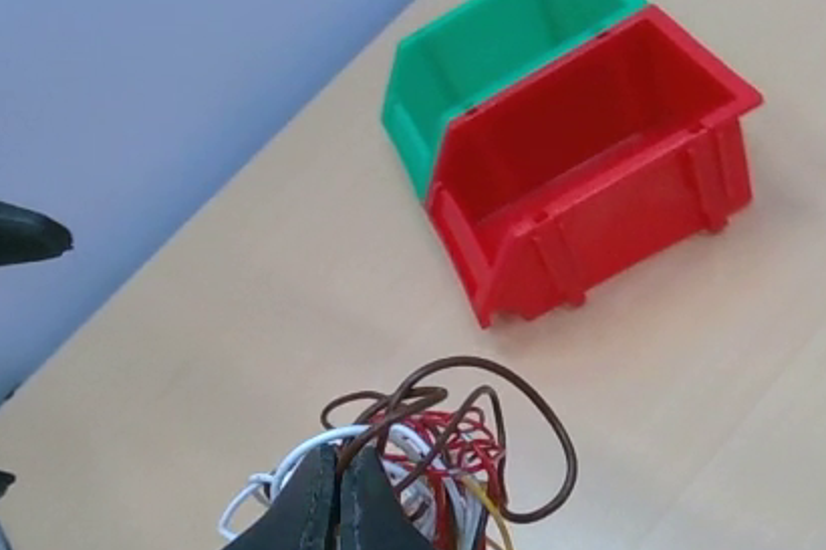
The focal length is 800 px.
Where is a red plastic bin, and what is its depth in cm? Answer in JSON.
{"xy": [643, 91], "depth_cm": 49.5}
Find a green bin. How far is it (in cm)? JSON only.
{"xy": [559, 1], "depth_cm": 56.7}
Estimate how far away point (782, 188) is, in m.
0.45
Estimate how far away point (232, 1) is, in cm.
71.2
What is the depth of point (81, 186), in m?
0.71
